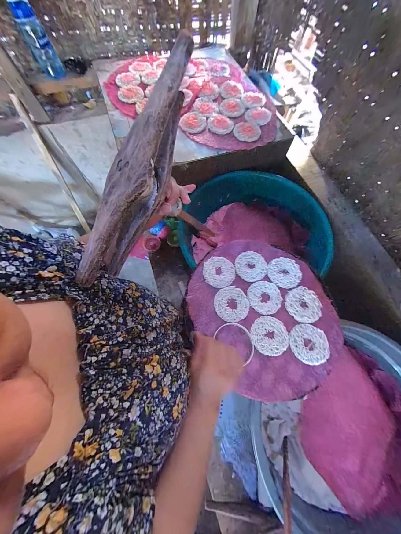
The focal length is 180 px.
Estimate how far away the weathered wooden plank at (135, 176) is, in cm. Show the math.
Edge pixels: (183, 32), (108, 275)
Actual span ~ 32.8 cm
Span in the image = sqrt((183 - 108)**2 + (275 - 32)**2) = 254 px
Depth = focal length * actual span / span in the image = 180 * 32.8 / 254 = 23.2 cm
